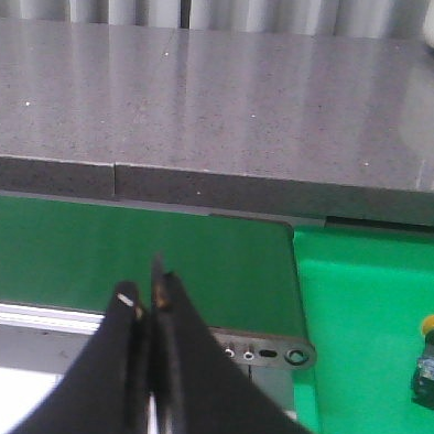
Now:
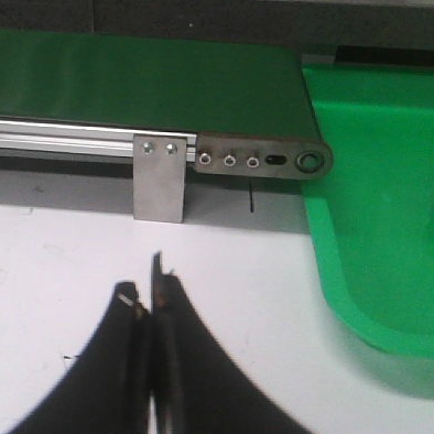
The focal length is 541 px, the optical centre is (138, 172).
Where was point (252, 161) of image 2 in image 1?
[248, 355]
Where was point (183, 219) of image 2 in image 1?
hidden
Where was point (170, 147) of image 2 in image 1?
hidden
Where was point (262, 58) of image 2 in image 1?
[259, 238]
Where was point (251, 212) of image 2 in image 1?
hidden
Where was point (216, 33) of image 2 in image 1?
[220, 200]
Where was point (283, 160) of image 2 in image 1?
[274, 354]
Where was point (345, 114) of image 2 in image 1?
[335, 274]
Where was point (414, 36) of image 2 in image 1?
[393, 212]
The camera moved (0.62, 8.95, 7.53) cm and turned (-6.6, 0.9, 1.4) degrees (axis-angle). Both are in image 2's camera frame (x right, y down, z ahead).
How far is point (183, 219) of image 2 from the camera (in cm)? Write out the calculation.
Match in image 1: hidden, so can't triangulate
Depth ≈ 37.5 cm
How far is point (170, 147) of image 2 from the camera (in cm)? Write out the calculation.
Match in image 1: hidden, so can't triangulate
Depth ≈ 33.5 cm
